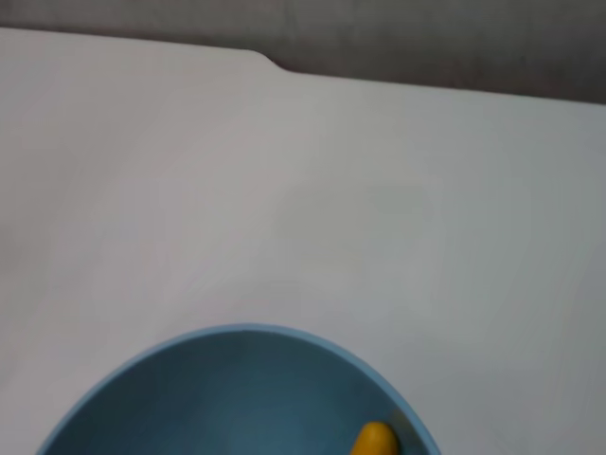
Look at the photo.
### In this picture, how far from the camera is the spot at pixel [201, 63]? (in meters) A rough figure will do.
0.57 meters

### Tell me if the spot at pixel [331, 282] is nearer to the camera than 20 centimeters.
No

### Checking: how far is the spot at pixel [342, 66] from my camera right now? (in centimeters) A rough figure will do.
55 centimeters

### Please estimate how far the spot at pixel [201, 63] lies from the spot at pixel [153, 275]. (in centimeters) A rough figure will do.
26 centimeters

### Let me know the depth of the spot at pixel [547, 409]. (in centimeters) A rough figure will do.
29 centimeters

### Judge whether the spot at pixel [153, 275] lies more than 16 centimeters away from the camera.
Yes

